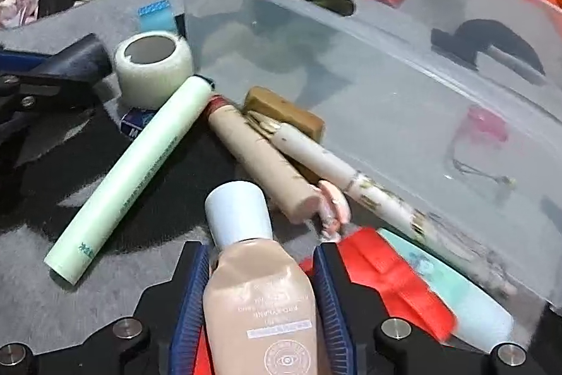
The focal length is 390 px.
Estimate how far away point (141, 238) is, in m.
0.150
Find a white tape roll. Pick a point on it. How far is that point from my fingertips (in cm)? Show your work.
Where the fingertips would meet: pixel (259, 266), depth ≈ 12.9 cm
White tape roll: pixel (139, 74), depth ≈ 17.0 cm
Forward = object depth − fingertip depth = 17.0 − 12.9 = 4.1 cm
Right of the fingertips ≈ -5.4 cm
Down from the fingertips ≈ -7.5 cm
Straight-line distance = √(forward² + right² + down²) = √(4.1² + (-5.4)² + (-7.5)²) = 10.1 cm
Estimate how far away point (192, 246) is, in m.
0.115
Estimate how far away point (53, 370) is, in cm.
6.5
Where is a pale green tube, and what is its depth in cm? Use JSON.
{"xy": [129, 176], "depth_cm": 14.9}
